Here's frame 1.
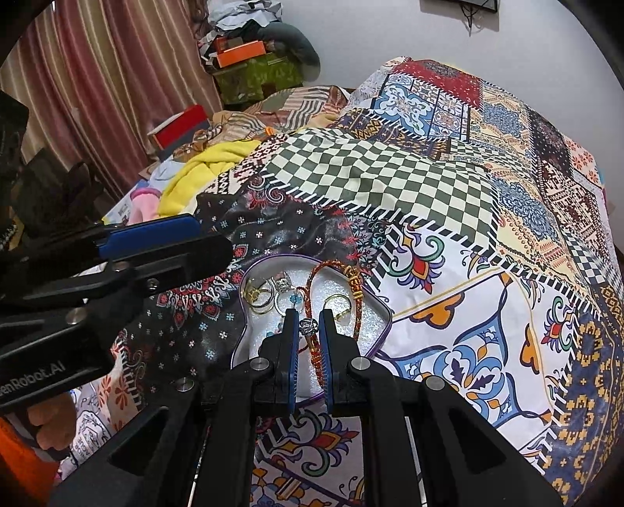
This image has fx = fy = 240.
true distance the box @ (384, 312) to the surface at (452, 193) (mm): 138
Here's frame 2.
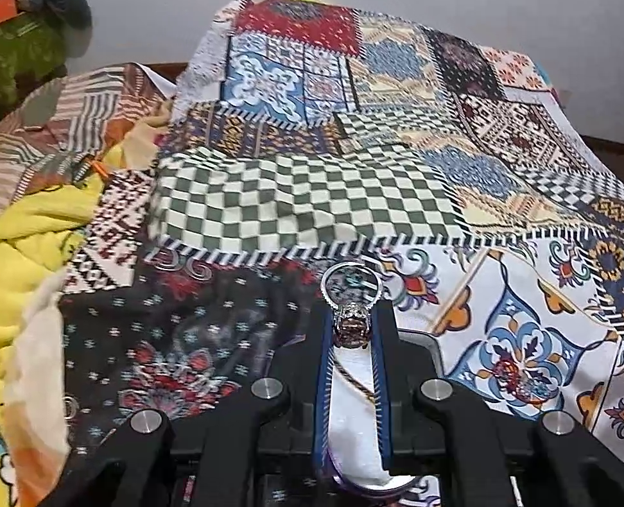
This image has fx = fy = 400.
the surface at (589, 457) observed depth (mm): 53
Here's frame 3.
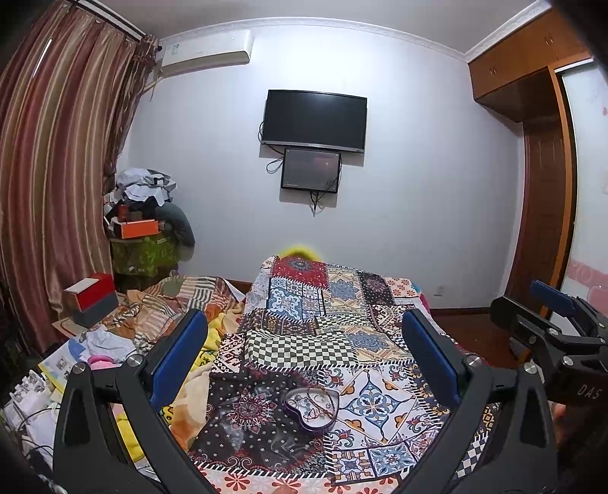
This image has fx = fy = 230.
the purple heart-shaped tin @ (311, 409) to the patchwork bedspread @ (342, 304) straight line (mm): 563
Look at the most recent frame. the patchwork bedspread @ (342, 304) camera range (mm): 877
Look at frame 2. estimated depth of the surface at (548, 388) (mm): 230
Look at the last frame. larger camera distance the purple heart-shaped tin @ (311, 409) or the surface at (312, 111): surface at (312, 111)
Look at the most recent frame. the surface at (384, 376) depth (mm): 426
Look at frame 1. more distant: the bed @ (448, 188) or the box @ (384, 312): bed
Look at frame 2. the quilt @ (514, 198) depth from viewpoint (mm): 345
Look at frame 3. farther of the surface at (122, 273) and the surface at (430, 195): surface at (430, 195)
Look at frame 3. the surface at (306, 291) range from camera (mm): 908
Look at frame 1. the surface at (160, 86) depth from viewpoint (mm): 1091
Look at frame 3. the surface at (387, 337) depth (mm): 685
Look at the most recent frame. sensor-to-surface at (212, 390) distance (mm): 376
